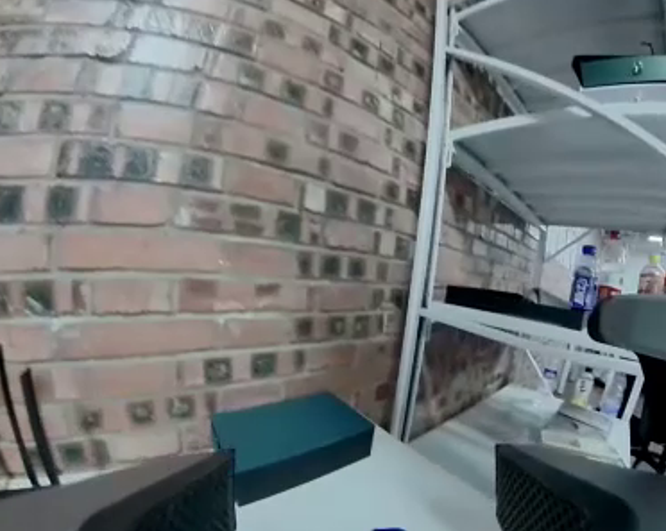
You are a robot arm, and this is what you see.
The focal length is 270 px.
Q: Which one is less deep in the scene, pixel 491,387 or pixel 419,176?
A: Pixel 419,176.
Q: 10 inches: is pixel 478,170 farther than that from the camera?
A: Yes.
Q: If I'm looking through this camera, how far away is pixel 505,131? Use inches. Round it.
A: 19 inches.
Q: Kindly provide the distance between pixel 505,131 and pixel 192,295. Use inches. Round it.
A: 26 inches.
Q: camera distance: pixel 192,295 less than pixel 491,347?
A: Yes.
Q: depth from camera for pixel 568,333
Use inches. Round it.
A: 13 inches.
